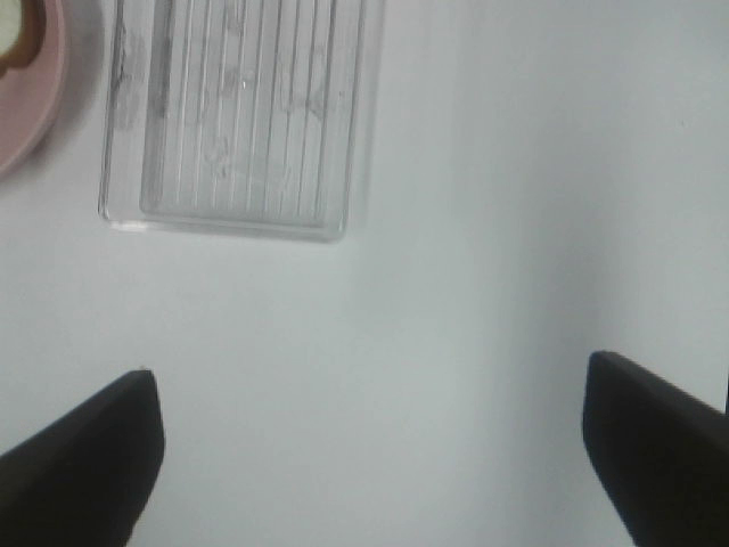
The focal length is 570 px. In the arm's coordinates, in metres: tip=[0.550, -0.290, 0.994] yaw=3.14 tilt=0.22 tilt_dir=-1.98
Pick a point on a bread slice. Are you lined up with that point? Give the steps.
Bread slice: at (24, 16)
Where the gripper would land: (321, 238)
Gap right in the image ≈ -0.165 m
Gap up in the image ≈ 0.128 m
Image right, in the arm's axes = (cos(yaw), sin(yaw)) = (cos(3.14), sin(3.14)) = (-1.000, 0.002)
Image up, in the arm's axes = (-sin(yaw), cos(yaw)) = (-0.002, -1.000)
Move = gap right × image right + gap up × image up = -0.165 × (-1.000, 0.002) + 0.128 × (-0.002, -1.000) = (0.165, -0.128) m
Target = tip + move = (0.550, -0.290) + (0.165, -0.128) = (0.715, -0.418) m
Length of the move = √(0.165² + (-0.128)²) = 0.209 m
Lined up (within 0.02 m)? 0.209 ≥ 0.02, so no
